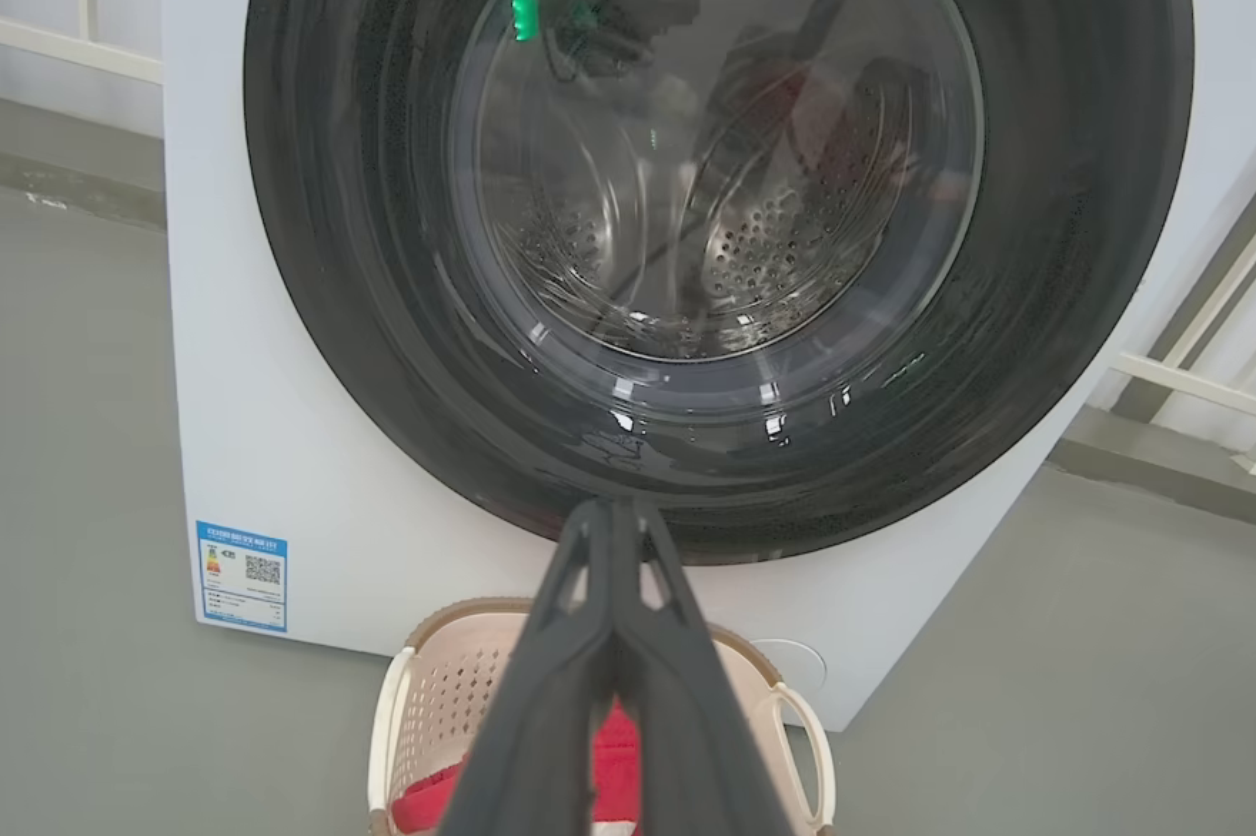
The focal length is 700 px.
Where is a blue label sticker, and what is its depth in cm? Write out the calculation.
Position in the image: (239, 557)
Edges: (200, 577), (286, 577)
Apparent size = 286 - 200 = 86 px
True size ≈ 6.3 cm
Depth = focal length · true size / apparent size = 700 · 6.3 / 86 = 51.3 cm
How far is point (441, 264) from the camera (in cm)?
37.7
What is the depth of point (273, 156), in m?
0.32
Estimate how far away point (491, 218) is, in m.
0.38
